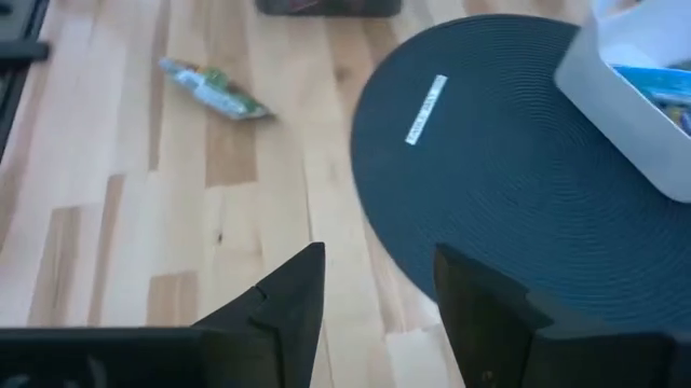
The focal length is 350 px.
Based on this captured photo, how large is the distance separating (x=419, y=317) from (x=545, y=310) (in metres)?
0.22

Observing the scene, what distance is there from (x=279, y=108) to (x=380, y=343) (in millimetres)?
240

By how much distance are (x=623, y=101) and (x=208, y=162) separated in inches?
15.13

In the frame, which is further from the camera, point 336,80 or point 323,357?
point 336,80

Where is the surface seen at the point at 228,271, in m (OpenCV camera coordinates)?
(-0.096, 0.060, 0.283)

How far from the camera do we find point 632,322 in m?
0.27

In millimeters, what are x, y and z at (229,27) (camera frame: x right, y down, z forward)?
(-138, -197, 407)

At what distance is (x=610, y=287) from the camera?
28.3 cm

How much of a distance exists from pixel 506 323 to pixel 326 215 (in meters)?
0.24

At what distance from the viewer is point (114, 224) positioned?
0.30 m

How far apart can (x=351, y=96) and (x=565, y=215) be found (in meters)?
0.23

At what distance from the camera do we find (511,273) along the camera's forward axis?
287 millimetres

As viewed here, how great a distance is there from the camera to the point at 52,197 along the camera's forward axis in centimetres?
30.7

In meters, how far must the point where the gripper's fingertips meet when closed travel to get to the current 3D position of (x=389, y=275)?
0.18

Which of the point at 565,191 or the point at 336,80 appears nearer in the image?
the point at 565,191

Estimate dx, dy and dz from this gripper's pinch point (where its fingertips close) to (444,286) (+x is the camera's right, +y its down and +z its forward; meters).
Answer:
(0.016, 0.006, -0.014)

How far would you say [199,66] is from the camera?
1.242 feet

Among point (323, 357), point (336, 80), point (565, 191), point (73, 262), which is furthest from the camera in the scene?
point (336, 80)

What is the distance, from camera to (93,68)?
37.5 cm

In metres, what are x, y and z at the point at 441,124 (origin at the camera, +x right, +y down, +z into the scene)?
(0.094, -0.072, 0.351)

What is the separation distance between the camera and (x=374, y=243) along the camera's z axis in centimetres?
29.6

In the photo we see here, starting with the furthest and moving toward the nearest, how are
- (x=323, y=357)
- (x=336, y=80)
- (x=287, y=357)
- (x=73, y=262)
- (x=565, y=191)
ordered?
1. (x=336, y=80)
2. (x=565, y=191)
3. (x=73, y=262)
4. (x=323, y=357)
5. (x=287, y=357)

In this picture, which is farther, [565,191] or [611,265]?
[565,191]

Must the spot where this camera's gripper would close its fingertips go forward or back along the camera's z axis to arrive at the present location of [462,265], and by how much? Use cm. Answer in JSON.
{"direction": "back", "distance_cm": 2.2}

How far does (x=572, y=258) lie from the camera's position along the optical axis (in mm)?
293

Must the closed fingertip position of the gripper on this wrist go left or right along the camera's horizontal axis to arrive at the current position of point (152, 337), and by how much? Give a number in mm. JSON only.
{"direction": "left", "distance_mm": 30}

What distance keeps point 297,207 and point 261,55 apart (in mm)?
191
